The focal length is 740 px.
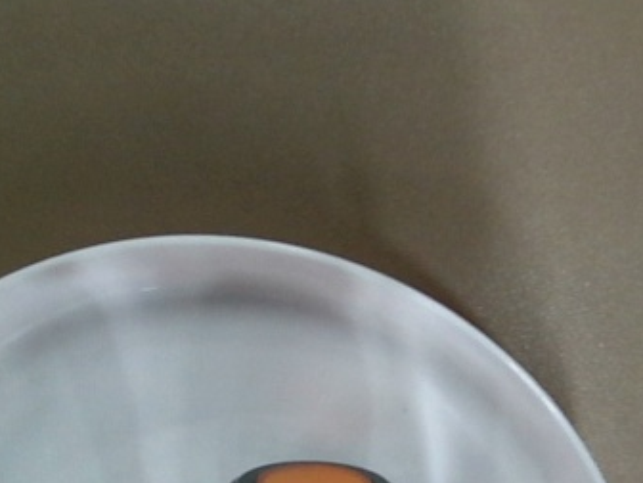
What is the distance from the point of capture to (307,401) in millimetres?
162

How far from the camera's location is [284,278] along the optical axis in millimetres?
156

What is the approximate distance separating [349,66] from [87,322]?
3.10 inches

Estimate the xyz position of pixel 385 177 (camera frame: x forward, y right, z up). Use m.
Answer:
(0.164, 0.014, 0.014)

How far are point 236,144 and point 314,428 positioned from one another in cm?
6.5

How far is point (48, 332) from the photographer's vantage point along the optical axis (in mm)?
162

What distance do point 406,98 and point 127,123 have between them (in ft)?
0.201

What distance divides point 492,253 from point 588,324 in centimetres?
2.7

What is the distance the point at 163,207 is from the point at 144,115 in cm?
2.0

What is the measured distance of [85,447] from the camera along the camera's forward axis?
16.6 cm

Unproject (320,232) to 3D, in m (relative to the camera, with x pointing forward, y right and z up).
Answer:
(0.165, 0.000, 0.002)

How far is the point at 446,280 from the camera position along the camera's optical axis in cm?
16.3

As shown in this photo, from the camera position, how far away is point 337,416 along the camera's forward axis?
0.162 meters

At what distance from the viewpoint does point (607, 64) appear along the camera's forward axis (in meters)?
0.161

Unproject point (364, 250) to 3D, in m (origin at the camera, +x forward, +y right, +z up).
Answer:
(0.165, 0.010, -0.002)

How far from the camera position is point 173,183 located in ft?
0.551

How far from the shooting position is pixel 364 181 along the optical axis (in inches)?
6.49

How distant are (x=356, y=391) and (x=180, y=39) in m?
0.085
